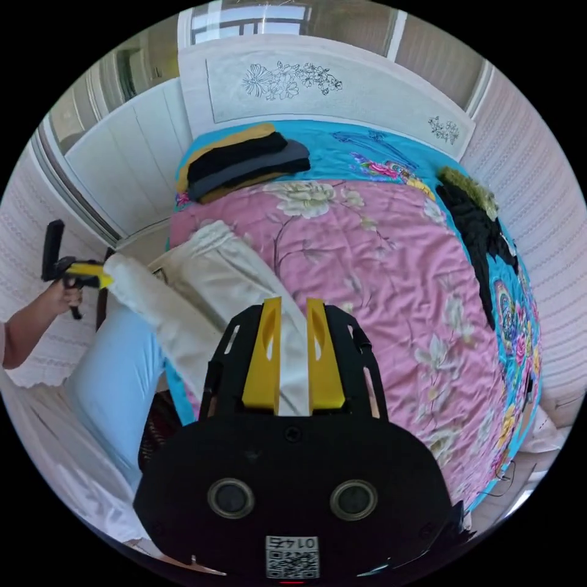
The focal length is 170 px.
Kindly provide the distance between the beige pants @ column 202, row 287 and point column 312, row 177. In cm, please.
43.6
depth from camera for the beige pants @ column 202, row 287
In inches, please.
10.7
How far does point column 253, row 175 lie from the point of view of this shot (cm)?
38.8
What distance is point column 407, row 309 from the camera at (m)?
0.314
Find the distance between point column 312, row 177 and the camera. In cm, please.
43.5
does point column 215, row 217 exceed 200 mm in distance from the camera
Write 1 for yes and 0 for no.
1
